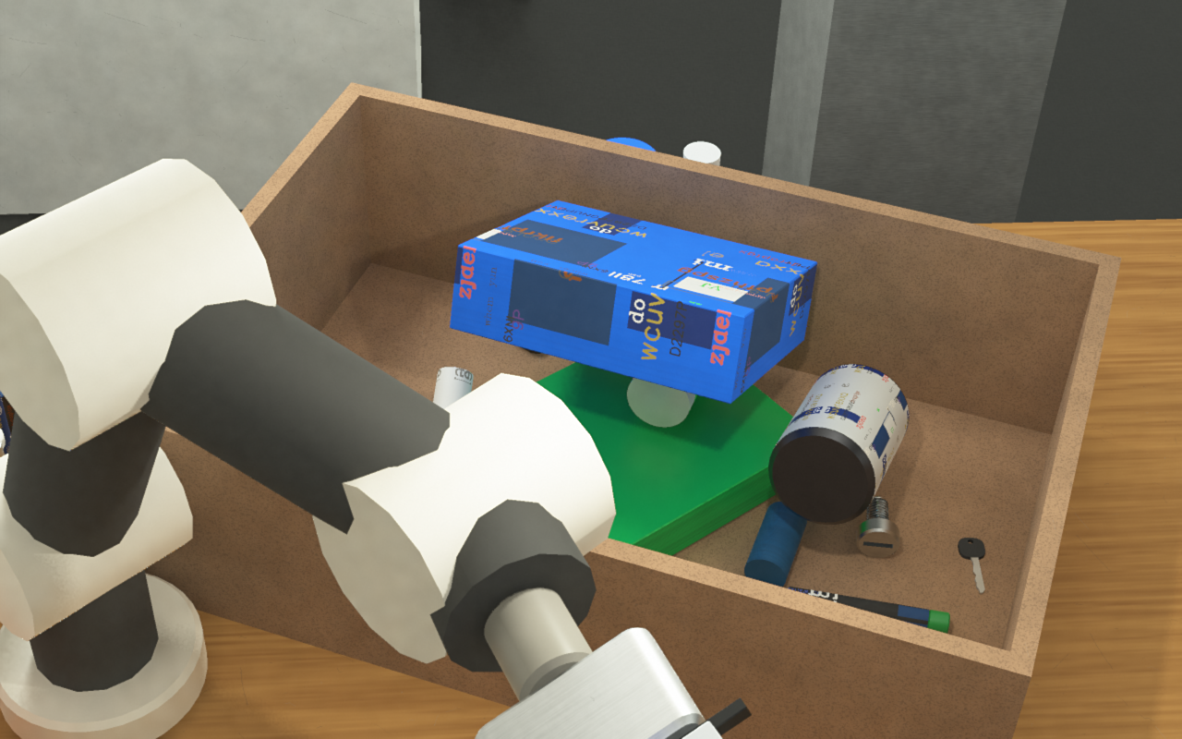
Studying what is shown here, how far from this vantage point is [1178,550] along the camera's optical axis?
1.29 m

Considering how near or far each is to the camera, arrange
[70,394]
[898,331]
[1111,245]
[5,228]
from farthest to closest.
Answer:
[5,228] > [1111,245] > [898,331] > [70,394]

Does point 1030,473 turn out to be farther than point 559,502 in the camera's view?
Yes

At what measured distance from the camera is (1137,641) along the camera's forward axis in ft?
4.01

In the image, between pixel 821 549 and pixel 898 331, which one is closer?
pixel 821 549

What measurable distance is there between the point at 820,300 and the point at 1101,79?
78.30 inches

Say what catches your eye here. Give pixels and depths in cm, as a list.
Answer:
- box [634,298]: 116.4 cm
- cylinder [775,545]: 123.5 cm

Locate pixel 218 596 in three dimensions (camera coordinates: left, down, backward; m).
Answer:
(0.251, 0.153, -1.200)

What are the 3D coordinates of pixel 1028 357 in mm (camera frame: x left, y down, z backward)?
(-326, -9, -1331)

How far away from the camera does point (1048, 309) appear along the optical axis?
1.30m

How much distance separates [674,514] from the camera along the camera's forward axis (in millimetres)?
1239

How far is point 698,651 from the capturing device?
1065 mm

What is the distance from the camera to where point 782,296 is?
47.65 inches

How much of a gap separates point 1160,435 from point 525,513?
713mm

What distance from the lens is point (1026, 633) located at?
1.00m

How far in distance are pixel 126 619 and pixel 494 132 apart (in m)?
0.48

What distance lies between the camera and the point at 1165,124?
10.032ft

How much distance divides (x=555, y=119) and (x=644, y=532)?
1.87 metres
